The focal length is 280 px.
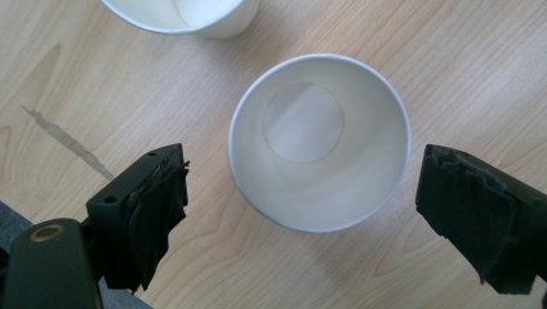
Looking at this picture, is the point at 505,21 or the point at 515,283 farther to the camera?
the point at 505,21

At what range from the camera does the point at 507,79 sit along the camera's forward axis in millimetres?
178

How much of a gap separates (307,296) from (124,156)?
0.17 m

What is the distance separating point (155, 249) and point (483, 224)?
0.09 m

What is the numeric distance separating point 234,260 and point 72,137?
0.15 metres

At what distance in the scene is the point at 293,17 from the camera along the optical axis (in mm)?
173

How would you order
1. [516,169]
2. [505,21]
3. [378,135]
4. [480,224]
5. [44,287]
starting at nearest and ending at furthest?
[44,287]
[480,224]
[378,135]
[505,21]
[516,169]

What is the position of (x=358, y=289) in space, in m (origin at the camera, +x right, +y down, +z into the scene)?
(0.066, 0.105, 0.218)

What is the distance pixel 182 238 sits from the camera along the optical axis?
0.21m

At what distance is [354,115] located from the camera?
0.18 metres

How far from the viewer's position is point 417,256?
0.21 m

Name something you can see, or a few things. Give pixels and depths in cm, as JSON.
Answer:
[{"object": "white paper cup", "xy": [320, 142], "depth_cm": 19.1}]

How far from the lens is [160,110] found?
18.9cm

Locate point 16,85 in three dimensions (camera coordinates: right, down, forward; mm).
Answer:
(-174, -47, 189)

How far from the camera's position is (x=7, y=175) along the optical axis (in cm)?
20.4

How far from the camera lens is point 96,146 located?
19.7 centimetres

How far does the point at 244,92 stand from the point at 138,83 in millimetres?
71

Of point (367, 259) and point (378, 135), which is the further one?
point (367, 259)
